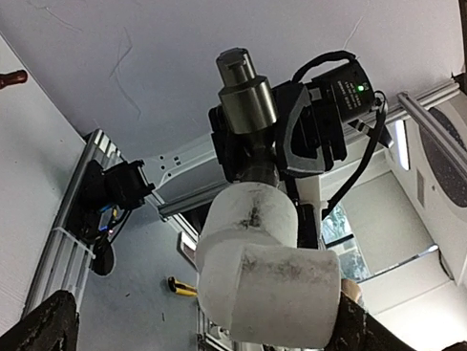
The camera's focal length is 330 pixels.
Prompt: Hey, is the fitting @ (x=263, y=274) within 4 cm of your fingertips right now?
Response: yes

